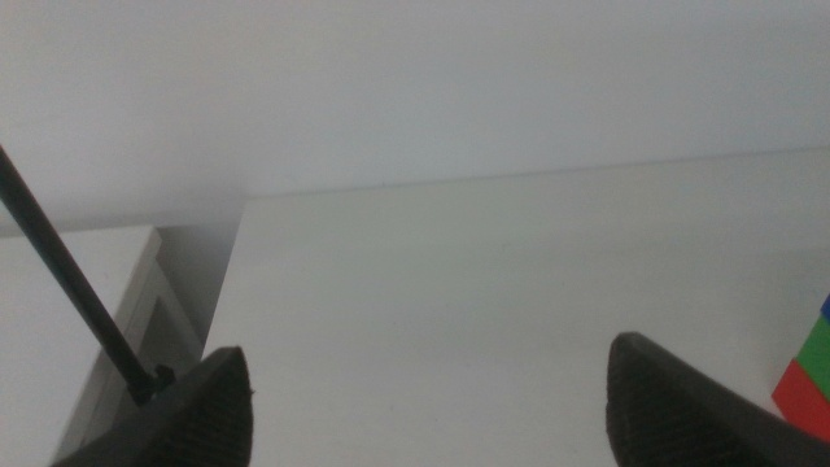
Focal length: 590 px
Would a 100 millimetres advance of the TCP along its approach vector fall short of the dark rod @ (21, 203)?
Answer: Yep
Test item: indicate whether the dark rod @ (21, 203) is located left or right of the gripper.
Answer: I'm going with left.
